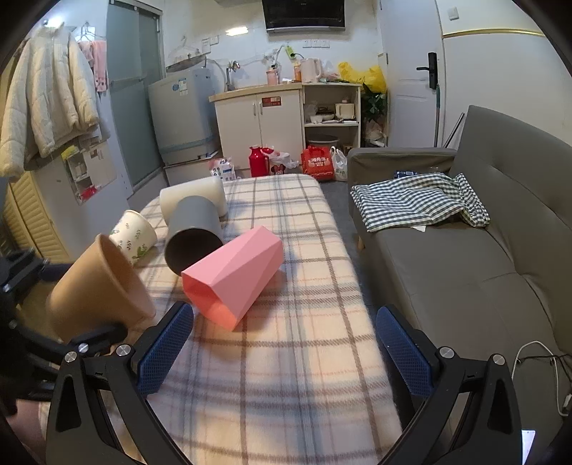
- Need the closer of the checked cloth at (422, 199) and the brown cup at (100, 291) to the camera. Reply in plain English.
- Looks like the brown cup.
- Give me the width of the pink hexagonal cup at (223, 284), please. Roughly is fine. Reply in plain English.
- The pink hexagonal cup at (223, 284): about 6 cm.
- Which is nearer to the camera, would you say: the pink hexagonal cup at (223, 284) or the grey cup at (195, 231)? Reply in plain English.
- The pink hexagonal cup sits closer.
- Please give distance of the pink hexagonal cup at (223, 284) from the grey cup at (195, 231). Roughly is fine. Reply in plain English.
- Around 9 cm, point to point.
